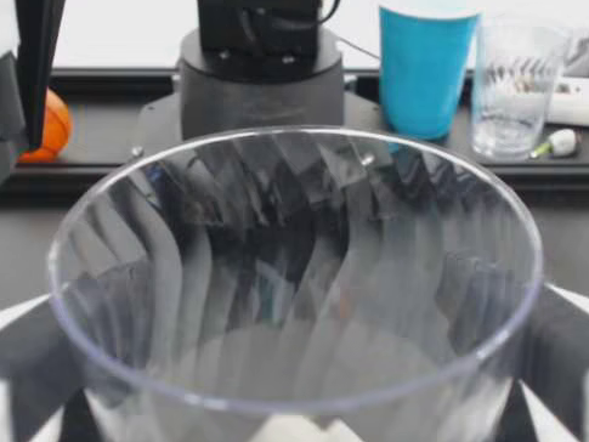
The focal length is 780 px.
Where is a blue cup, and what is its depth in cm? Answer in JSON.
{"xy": [425, 45], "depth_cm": 60.2}
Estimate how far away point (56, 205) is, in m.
0.561
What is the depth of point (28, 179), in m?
0.574
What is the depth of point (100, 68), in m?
0.695
